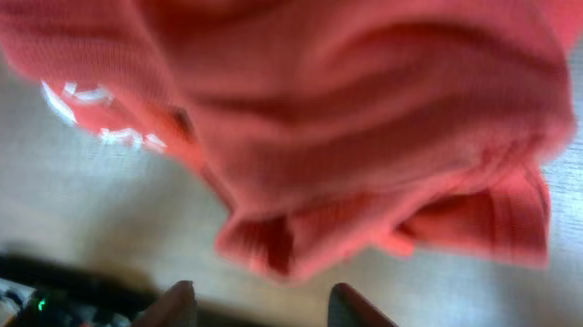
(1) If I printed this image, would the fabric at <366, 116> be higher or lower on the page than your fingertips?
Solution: Higher
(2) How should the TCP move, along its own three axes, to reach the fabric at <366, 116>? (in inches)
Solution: Right by 1.2 in, up by 1.9 in, forward by 0.8 in
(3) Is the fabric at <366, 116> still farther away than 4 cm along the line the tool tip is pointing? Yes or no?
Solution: No
